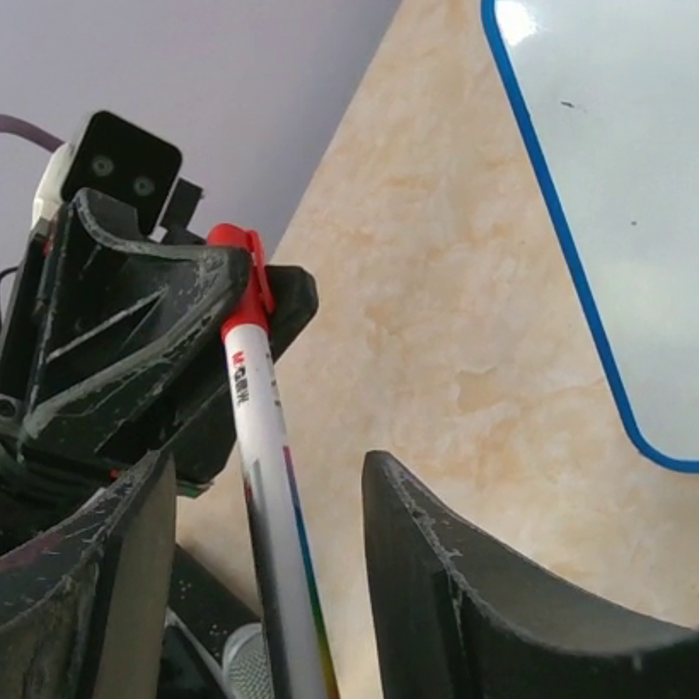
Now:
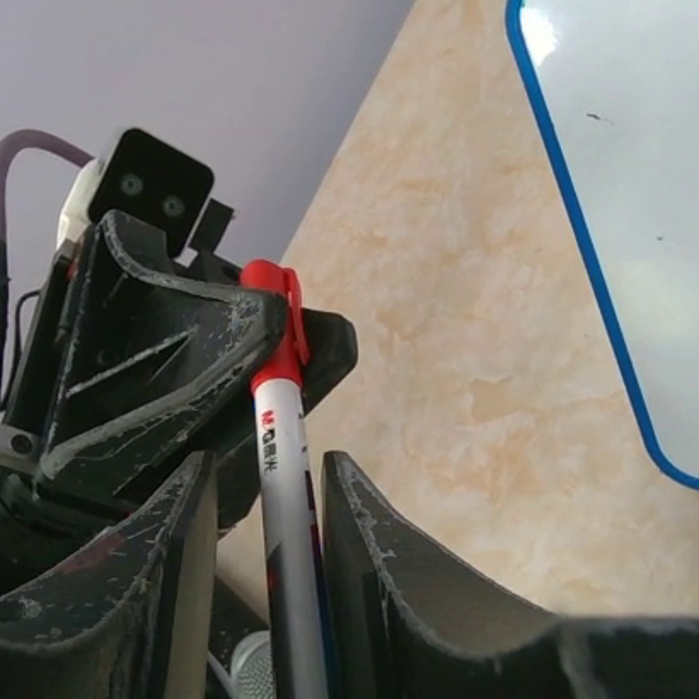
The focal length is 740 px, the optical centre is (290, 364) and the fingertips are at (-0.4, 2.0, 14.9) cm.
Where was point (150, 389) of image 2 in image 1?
[126, 348]
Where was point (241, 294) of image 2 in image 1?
[207, 251]
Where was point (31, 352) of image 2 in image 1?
[11, 324]
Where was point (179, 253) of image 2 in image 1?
[151, 230]
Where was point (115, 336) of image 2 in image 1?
[91, 305]
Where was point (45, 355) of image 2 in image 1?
[24, 326]
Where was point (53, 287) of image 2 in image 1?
[30, 263]
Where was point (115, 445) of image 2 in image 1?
[94, 401]
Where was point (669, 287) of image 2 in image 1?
[644, 270]
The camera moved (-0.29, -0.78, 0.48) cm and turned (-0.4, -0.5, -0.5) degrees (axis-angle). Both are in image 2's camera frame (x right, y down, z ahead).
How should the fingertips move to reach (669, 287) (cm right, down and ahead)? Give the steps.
In image 1: (644, 270)
Lens distortion: small
With the camera's turn undone = (644, 270) rotated by (0.4, 0.5, 0.5) degrees = (653, 267)
Shift in y = 267 - 287 = -20 px
Pixels from centre = 267 - 364 = -97 px
Depth = (focal length × move down - pixels from centre × move ahead) / shift = (740 × (-0.78) - (-97) × 0.48) / (-20) = (-577.2 - (-46.56)) / (-20) = -530.64 / (-20) = 26.5 cm
Right of the camera = (x - centre x) × depth / focal length = (669 - 290) × 26.5 / 740 = 13.6 cm
Down from the camera = (y - centre y) × depth / focal length = (287 - 364) × 26.5 / 740 = -2.8 cm
Offset = (right, down, depth) - fingertips = (13.6, -2.8, 26.5) - (-0.4, 2.0, 14.9) = (14.0, -4.8, 11.6) cm
Between the fingers? no
